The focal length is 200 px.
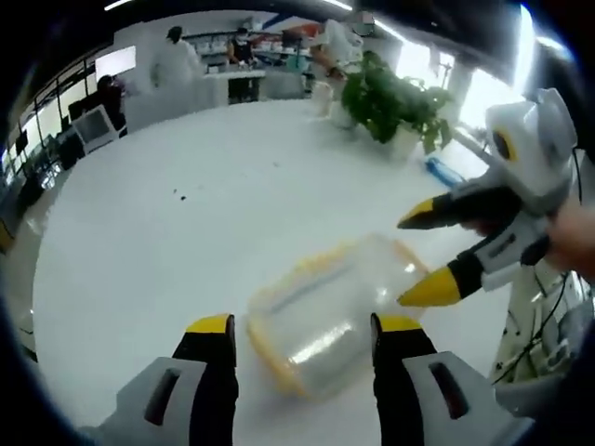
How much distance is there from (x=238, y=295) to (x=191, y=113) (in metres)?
0.817

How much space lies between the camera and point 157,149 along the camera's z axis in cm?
42.6

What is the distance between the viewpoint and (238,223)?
0.286m

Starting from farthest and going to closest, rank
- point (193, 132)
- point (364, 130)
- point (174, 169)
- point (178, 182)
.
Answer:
point (364, 130)
point (193, 132)
point (174, 169)
point (178, 182)

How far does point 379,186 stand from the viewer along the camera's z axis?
1.362ft

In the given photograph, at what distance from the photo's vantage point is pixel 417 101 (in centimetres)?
38.2

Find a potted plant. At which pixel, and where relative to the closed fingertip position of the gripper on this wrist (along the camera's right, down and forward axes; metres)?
(391, 103), offset (0.232, -0.358, 0.279)

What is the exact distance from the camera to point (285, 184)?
365 millimetres

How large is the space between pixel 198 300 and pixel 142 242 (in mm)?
145

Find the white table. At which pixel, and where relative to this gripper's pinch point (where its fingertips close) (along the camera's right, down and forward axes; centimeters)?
(186, 223), offset (-18.1, -4.9, 14.6)

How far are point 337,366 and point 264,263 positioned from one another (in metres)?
0.156

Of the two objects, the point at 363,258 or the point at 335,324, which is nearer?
the point at 335,324

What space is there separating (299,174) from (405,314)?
32.0 cm

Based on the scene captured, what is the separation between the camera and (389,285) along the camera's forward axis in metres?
0.247

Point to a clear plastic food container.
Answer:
(324,321)

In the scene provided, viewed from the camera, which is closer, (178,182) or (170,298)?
(170,298)

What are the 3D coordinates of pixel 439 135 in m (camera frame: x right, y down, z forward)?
(0.419, -0.269, 0.455)

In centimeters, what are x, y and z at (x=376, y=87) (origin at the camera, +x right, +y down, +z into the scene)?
(19.4, -35.5, 40.2)

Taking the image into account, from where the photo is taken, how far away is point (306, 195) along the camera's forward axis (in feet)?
1.156

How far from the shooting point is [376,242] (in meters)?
0.299
